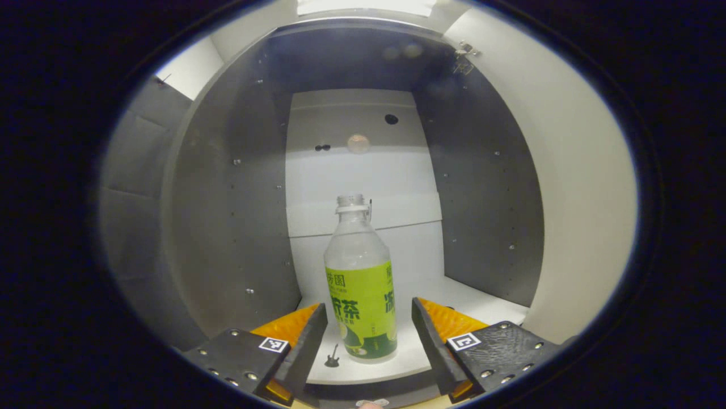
[INFO] pixel x=260, y=291 camera range: 18.8cm.
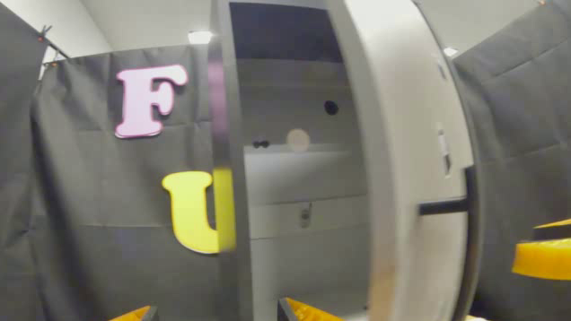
[INFO] pixel x=74, y=58 camera range: 90.0cm.
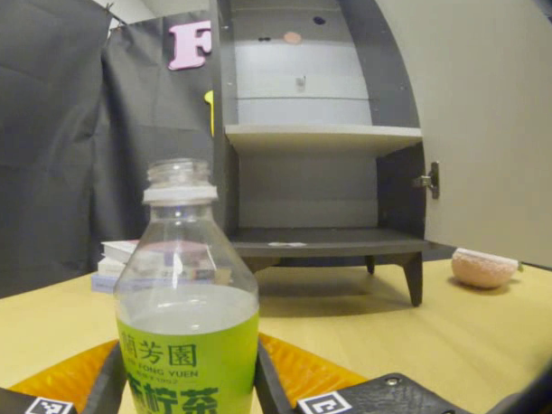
[INFO] pixel x=216, y=29 camera range: 44.3cm.
